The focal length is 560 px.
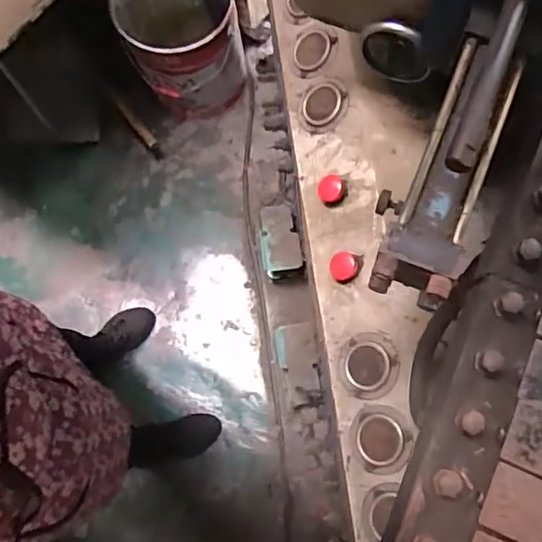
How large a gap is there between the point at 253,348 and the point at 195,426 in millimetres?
248

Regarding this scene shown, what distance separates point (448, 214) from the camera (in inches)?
17.09

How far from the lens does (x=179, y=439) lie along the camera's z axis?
1.45 meters

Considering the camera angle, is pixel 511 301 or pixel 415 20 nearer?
pixel 511 301

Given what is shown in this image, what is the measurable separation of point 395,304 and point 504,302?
0.32 m

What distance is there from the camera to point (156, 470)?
1448 millimetres

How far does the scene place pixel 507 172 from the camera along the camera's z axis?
0.76 metres

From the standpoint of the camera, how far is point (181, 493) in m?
1.45

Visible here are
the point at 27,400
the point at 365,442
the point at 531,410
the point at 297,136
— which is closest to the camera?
the point at 531,410

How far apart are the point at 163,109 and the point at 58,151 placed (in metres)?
0.32

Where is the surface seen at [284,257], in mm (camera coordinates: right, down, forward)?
(37, -34, 1440)

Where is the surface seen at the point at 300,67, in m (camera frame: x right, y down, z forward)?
(0.050, -0.327, 0.907)

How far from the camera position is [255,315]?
1.53 meters

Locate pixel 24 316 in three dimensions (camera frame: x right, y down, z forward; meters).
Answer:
(-0.384, 0.073, 0.927)

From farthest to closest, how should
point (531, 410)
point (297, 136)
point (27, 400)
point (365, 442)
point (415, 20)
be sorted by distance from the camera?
point (297, 136), point (365, 442), point (415, 20), point (27, 400), point (531, 410)

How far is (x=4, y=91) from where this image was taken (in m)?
1.60

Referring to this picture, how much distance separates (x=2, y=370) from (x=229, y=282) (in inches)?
41.68

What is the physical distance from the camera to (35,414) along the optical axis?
1.723 ft

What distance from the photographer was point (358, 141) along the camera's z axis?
32.48 inches

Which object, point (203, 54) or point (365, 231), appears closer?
point (365, 231)

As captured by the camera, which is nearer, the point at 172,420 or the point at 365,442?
the point at 365,442

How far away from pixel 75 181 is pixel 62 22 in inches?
16.50

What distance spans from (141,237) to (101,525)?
29.55 inches
